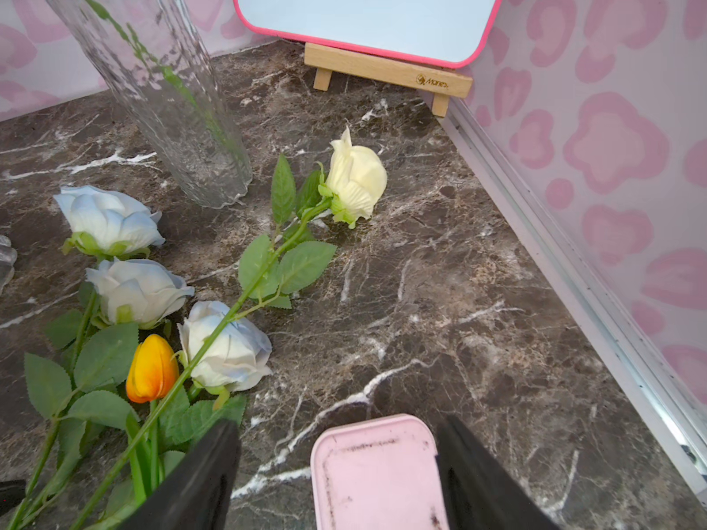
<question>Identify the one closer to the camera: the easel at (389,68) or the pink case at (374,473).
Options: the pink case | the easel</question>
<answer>the pink case</answer>
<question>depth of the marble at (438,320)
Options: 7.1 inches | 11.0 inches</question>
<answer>11.0 inches</answer>
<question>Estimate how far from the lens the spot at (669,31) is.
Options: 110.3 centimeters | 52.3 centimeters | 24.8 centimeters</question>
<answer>24.8 centimeters</answer>
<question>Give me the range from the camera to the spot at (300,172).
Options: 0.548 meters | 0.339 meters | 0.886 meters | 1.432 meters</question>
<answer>0.339 meters</answer>
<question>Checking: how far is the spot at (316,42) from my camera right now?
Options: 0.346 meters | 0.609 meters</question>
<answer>0.346 meters</answer>
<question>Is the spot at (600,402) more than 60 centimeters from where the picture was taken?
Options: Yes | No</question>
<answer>No</answer>
